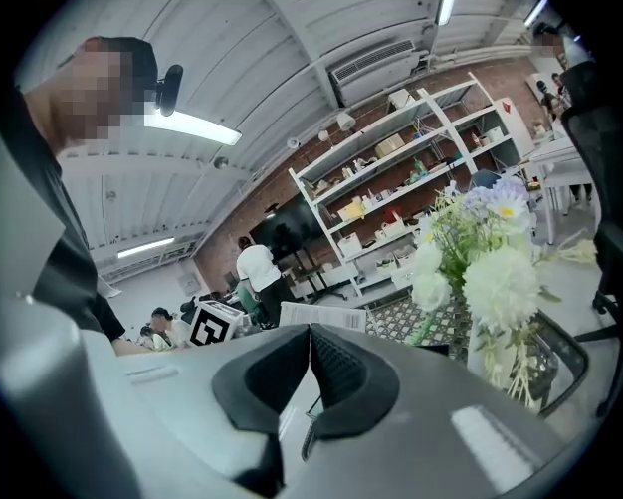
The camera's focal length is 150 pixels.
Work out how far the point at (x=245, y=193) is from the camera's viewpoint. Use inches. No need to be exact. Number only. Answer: 109
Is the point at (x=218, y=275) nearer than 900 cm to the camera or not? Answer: yep
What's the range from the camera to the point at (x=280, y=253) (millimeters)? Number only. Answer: 2407
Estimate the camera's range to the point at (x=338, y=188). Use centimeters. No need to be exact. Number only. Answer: 168
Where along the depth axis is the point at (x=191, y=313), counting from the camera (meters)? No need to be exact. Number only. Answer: 1.62
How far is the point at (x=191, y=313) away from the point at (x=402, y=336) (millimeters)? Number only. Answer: 2343
